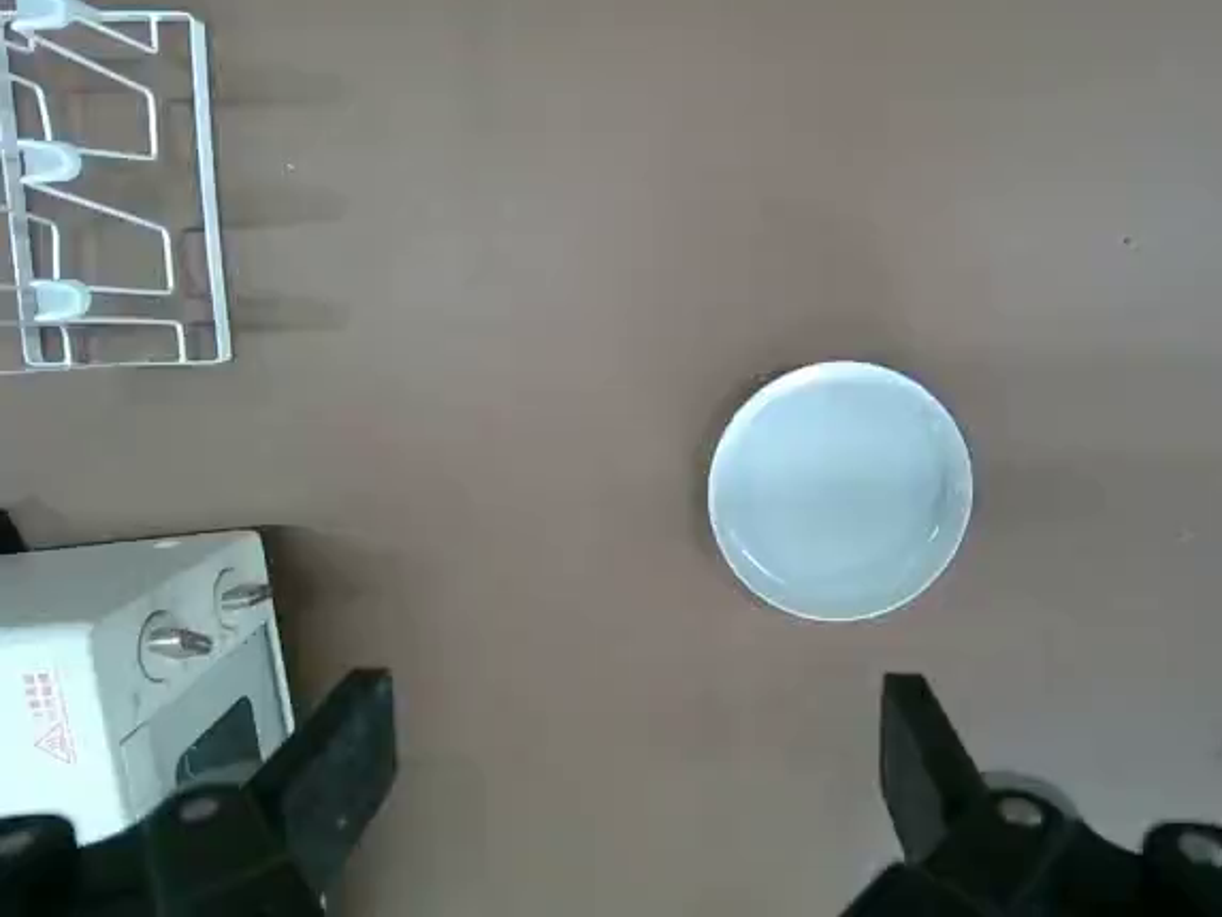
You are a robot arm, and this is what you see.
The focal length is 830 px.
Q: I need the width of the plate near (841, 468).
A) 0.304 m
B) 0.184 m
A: B
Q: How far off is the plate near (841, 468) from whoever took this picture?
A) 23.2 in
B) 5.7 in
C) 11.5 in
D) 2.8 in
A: A
